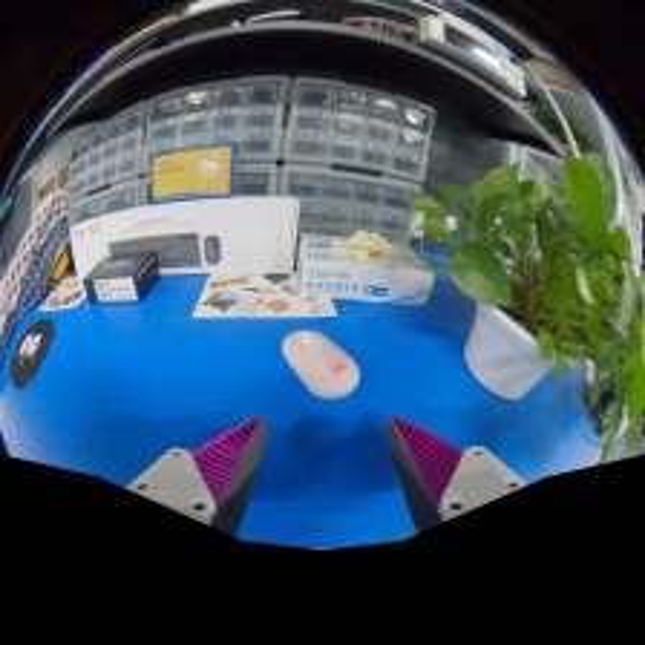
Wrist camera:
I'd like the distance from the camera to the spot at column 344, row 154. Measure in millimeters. I'd estimate 387mm.
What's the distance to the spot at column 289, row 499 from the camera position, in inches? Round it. Approximately 6in.
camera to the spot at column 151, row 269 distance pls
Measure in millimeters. It's 366mm away.
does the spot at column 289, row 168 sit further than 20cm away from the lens yes
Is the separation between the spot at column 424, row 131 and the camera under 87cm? yes
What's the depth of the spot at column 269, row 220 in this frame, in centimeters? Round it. Depth: 39cm.
